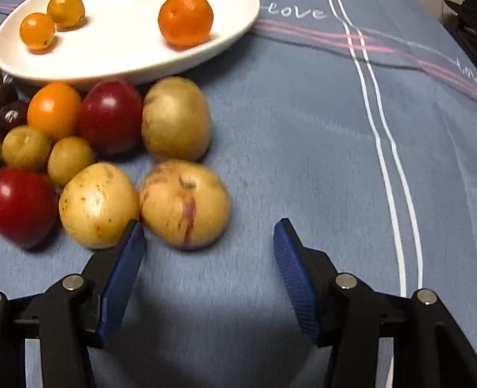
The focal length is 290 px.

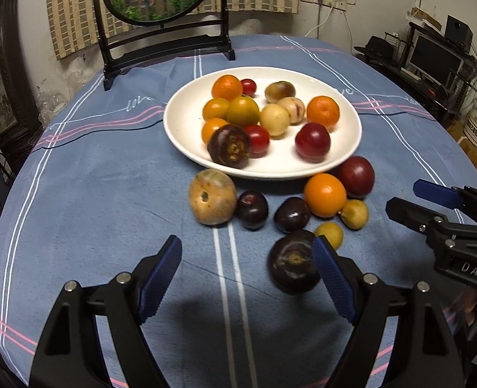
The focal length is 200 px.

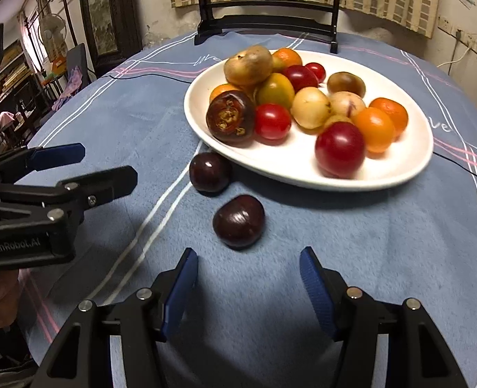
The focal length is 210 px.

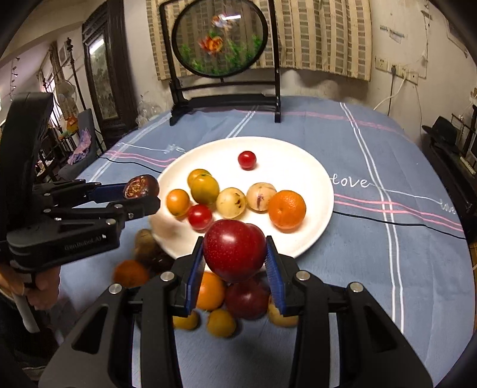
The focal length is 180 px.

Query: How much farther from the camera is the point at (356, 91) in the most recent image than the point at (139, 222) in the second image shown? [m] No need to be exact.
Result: 0.63 metres
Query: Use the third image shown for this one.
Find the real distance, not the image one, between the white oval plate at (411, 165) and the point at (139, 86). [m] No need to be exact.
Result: 0.37 metres
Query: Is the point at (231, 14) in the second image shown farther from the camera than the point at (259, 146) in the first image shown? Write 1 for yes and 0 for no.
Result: 1
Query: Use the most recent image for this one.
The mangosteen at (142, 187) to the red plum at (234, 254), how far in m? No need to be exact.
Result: 0.12 metres
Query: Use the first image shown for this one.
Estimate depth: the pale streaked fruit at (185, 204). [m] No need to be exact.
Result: 0.11 metres
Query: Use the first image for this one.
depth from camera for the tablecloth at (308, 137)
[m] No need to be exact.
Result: 0.18 metres
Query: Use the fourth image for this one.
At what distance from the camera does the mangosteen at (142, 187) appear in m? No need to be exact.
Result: 0.16 metres
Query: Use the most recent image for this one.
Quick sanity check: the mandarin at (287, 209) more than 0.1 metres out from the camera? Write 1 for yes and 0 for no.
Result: 1
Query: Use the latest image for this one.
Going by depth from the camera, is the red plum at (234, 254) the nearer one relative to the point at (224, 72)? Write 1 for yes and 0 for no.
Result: 1
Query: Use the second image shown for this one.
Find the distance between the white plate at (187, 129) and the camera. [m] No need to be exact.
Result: 0.25 metres
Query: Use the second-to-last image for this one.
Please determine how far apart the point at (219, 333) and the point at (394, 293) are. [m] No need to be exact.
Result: 0.11 metres
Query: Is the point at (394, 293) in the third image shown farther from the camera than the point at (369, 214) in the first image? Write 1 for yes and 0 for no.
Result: 0
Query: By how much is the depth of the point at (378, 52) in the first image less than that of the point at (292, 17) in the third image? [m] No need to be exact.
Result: 0.15 metres
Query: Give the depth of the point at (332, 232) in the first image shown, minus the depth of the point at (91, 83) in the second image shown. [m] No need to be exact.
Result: -0.26 metres
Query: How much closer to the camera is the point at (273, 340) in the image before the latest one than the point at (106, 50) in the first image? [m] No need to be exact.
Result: 0.11 metres
